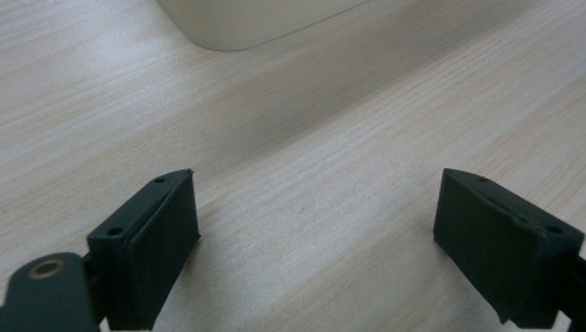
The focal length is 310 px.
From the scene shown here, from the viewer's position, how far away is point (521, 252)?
2.40 inches

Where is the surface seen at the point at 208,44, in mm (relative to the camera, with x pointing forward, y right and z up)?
(145, -39, 57)

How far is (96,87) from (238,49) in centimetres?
6.5

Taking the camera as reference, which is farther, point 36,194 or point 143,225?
point 36,194

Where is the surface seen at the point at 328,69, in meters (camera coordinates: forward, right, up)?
(0.143, 0.016, 0.045)

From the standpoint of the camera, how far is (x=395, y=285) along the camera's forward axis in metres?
0.10

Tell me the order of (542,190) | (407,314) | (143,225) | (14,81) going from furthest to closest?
1. (14,81)
2. (542,190)
3. (407,314)
4. (143,225)

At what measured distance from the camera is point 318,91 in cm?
13.6

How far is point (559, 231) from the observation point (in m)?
0.06

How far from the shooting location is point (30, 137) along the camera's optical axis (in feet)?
0.40

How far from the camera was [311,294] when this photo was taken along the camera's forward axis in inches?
3.78

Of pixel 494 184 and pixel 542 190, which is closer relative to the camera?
pixel 494 184

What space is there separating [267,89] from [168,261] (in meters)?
0.09

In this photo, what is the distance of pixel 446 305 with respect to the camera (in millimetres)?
95

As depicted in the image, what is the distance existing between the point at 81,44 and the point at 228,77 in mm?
76

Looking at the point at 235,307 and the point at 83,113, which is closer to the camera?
the point at 235,307

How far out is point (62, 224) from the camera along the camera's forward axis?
105 mm

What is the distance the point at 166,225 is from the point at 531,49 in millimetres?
181

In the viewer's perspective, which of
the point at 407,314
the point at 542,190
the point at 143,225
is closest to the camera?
the point at 143,225

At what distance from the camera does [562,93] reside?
0.449ft

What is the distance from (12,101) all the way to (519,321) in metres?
0.19

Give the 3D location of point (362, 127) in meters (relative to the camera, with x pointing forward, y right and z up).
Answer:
(0.127, 0.029, 0.016)

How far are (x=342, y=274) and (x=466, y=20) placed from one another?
0.15m
